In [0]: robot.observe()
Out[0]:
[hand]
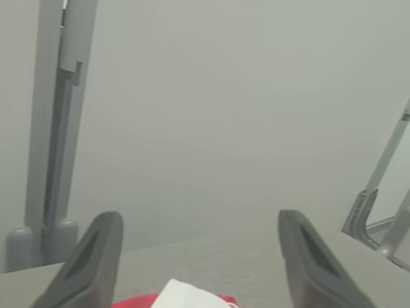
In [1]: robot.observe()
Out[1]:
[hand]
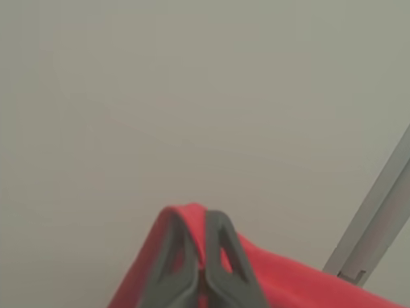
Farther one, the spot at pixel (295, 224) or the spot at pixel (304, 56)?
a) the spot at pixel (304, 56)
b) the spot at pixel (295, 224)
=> b)
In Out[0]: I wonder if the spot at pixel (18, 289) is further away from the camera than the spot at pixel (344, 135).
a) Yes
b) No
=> b)
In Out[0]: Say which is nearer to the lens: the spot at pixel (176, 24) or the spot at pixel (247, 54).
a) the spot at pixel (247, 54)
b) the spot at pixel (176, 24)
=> b)
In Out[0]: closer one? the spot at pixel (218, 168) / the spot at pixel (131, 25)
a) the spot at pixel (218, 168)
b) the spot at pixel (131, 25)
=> b)
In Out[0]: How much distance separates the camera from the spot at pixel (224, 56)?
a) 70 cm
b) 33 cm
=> a)
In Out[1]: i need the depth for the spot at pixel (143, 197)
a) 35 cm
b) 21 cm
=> a)
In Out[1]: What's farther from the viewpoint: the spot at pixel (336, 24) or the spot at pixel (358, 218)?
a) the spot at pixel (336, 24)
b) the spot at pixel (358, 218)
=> b)
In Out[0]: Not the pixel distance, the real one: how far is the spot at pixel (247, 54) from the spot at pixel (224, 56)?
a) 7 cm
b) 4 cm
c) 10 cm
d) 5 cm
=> d)
